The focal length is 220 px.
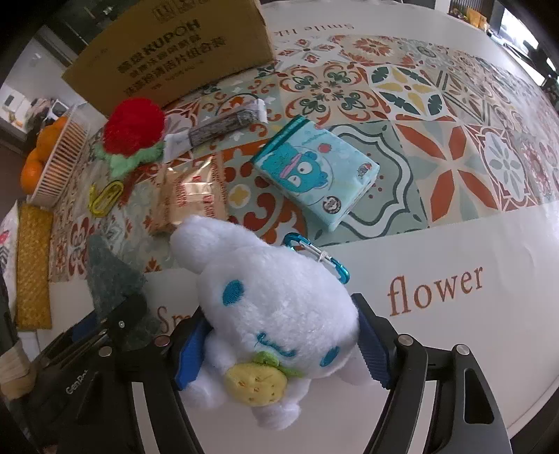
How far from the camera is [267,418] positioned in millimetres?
74

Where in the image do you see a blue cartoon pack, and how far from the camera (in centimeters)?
[314, 171], 12.6 centimeters

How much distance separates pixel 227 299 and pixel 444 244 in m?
0.149

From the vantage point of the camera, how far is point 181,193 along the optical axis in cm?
13.7

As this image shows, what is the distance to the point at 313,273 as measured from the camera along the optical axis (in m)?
0.088

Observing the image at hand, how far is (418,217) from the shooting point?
0.441ft

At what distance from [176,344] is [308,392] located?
0.105m

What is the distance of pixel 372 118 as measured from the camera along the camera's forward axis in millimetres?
156

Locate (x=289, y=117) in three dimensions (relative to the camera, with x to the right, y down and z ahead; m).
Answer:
(0.006, -0.111, 0.171)

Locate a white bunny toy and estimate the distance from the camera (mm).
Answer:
(280, 307), 78 mm

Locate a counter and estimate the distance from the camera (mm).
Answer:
(437, 342), 114 mm

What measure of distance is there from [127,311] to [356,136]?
8.85 inches

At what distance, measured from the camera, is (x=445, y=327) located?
114mm

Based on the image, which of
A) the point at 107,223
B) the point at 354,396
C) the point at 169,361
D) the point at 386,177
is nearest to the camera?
the point at 169,361

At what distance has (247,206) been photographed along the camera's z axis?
161 millimetres

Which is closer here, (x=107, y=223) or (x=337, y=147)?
(x=337, y=147)

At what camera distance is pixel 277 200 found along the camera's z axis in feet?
0.516

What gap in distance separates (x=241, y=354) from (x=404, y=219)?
13.4 cm

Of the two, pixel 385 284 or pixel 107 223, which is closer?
pixel 385 284

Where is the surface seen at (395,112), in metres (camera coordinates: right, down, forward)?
(0.104, -0.118, 0.153)
